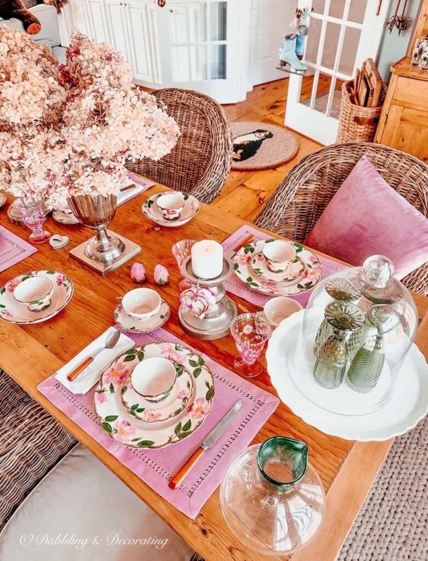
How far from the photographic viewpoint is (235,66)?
3.76 m

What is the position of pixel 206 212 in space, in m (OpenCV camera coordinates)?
(-0.02, -0.22, 1.40)

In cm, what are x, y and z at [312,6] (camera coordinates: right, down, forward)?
(70, -195, 307)

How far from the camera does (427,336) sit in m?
1.00

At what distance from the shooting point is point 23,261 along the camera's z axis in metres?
1.24

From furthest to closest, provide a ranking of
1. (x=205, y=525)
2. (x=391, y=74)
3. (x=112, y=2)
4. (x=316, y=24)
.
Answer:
(x=112, y=2)
(x=316, y=24)
(x=391, y=74)
(x=205, y=525)

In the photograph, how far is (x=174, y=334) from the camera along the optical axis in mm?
1017

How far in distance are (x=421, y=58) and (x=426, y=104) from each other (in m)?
0.25

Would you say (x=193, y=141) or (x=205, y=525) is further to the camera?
(x=193, y=141)

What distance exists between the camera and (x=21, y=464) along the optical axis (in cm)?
97

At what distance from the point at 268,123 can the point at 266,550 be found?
140 inches

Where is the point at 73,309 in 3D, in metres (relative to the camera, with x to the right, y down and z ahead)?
(-0.35, 0.07, 1.09)

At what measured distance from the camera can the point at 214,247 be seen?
90cm

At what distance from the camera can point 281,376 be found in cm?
84

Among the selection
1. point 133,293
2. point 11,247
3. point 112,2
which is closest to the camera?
point 133,293

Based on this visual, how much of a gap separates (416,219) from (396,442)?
2.04 feet

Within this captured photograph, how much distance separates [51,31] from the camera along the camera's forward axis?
4.20m

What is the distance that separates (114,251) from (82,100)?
482 millimetres

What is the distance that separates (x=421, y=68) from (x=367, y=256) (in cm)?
164

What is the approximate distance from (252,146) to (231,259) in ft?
7.96

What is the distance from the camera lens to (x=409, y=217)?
49.6 inches

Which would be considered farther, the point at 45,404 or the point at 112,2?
the point at 112,2

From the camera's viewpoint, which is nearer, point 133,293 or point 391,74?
point 133,293
